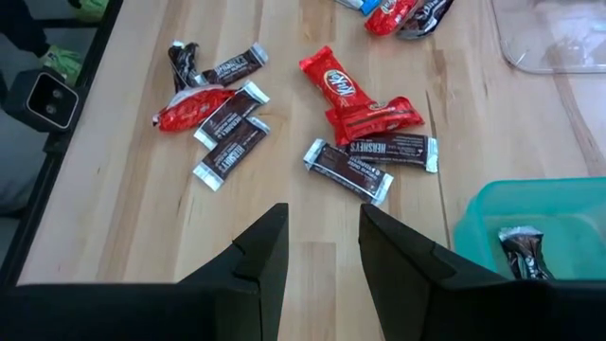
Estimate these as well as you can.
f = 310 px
Left or right: which way does the red wrapper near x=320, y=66 travel to reach the teal bin near x=559, y=206 in this shot?
1) left
2) right
=> 2) right
Which vertical direction in the image leads the gripper toward the red wrapper?
1) up
2) down
=> 1) up
In this photo, which way must the teal bin near x=559, y=206 travel vertically to reach the red wrapper: up or down?
1) up
2) down
=> 1) up
